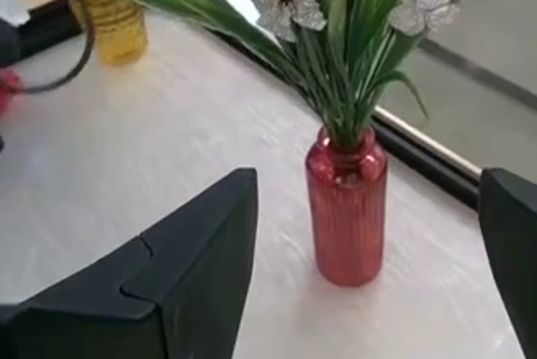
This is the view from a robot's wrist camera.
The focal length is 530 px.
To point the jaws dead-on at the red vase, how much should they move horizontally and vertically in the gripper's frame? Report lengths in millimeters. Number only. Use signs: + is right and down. -1, +127
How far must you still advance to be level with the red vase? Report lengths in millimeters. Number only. 199
